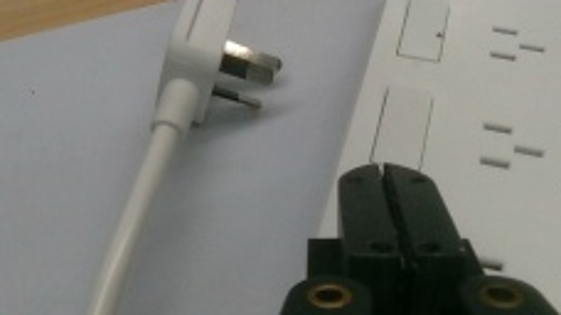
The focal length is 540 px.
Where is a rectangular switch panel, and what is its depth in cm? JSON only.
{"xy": [399, 124], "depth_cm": 15.3}
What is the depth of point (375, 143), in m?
0.150
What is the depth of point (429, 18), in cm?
18.0
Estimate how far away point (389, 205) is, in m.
0.095
